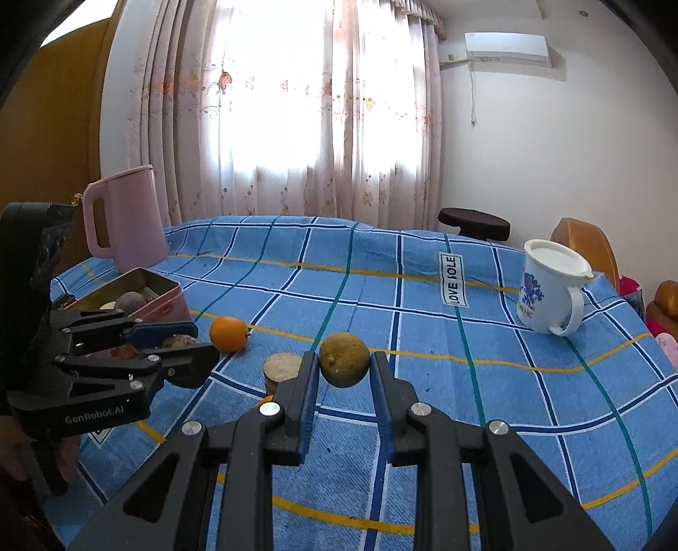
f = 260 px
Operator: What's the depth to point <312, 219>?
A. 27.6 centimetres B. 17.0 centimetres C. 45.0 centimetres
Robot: C. 45.0 centimetres
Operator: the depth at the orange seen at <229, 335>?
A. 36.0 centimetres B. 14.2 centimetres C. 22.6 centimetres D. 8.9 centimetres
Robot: C. 22.6 centimetres
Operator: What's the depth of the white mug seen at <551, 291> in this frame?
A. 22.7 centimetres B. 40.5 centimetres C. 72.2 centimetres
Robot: A. 22.7 centimetres
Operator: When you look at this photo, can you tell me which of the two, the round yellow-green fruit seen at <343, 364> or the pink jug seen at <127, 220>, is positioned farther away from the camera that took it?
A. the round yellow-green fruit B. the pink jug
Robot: B. the pink jug
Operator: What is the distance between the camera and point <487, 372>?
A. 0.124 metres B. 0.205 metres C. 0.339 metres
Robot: B. 0.205 metres
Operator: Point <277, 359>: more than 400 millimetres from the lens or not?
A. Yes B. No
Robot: B. No
